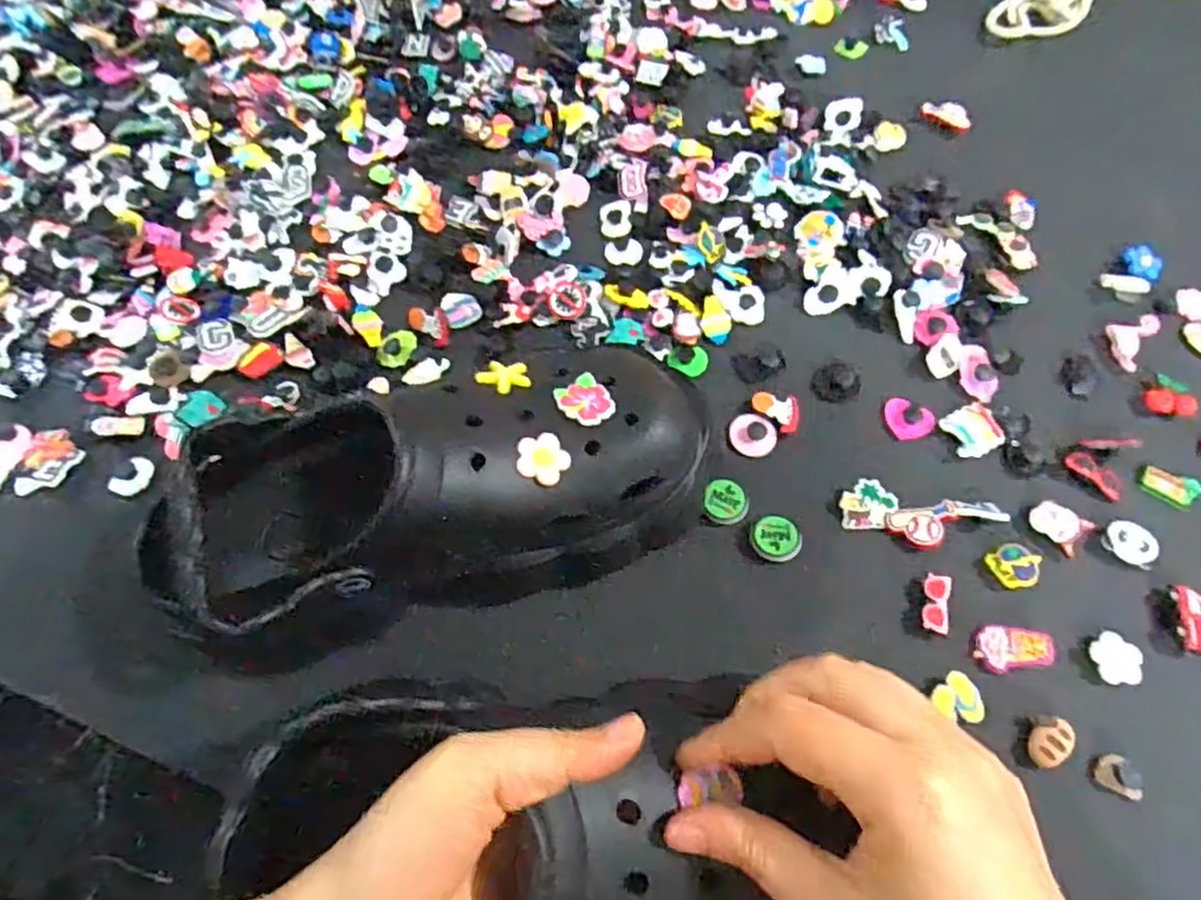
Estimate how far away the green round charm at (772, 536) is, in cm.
37.7
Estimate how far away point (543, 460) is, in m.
0.314
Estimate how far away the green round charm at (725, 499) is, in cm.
38.8
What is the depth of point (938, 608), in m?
0.353
